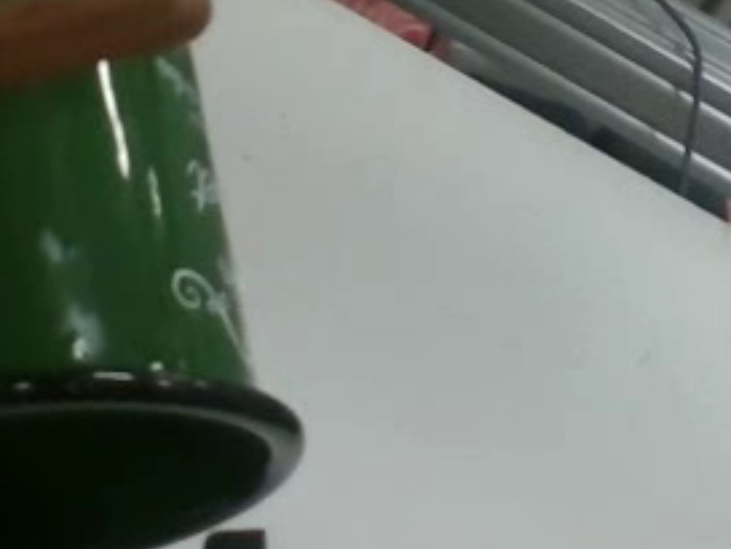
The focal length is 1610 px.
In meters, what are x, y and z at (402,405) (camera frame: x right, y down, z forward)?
(0.013, 0.047, 0.580)

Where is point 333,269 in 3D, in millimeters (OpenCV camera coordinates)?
(-12, -2, 613)

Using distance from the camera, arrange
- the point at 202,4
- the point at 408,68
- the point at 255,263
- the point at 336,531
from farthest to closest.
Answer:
the point at 408,68 > the point at 255,263 > the point at 336,531 > the point at 202,4

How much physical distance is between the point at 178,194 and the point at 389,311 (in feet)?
1.268

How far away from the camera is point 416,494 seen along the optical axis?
0.555m

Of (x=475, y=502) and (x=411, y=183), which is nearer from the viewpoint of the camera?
(x=475, y=502)

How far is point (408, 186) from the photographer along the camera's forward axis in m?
0.662

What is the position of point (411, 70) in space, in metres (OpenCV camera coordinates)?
(0.020, -0.090, 0.715)

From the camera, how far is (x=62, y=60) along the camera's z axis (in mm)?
182

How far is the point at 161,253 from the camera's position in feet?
0.713

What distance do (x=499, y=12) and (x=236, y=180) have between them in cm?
33.5

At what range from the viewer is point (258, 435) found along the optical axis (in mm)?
225

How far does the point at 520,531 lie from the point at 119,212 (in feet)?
1.211

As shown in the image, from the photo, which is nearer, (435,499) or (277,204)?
(435,499)

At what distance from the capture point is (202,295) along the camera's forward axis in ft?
0.726

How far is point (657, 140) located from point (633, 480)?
0.362 metres

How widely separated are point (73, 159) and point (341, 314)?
38.7 centimetres

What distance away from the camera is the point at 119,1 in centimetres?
17.9

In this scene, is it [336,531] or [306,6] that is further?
[306,6]

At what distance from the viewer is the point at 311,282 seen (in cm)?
60.4

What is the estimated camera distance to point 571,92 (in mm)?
924

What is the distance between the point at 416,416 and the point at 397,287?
0.062m

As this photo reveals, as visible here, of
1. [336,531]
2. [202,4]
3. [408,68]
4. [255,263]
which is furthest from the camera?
[408,68]
